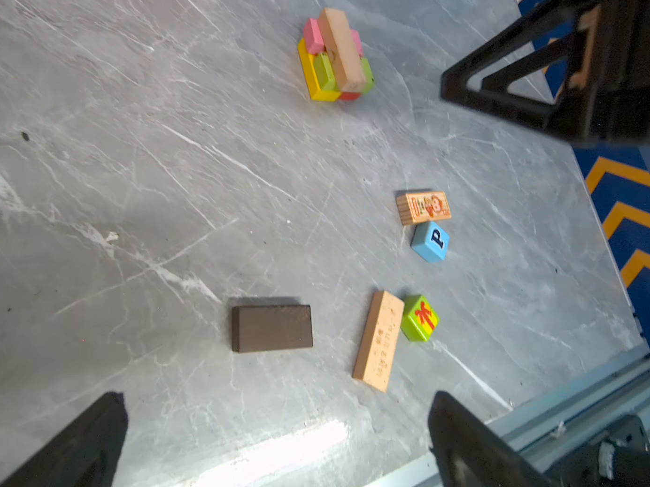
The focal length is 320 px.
> Can you tell if the dark brown block at (273, 328) is more than 400 mm away from the camera?
no
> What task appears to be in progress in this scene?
Stacking toy blocks
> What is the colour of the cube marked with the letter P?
Light blue
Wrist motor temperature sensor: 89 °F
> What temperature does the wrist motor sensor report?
The wrist motor sensor reports a temperature of 89 °F.
> Work out how far the long tan plank at (378, 341) is from the camera's viewpoint. Reply in plain English.
It's roughly 280 mm from the lens.
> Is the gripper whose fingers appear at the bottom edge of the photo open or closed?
The gripper is open.
> Less than 820 mm between the lens and the printed tan block at (423, 208)?
yes
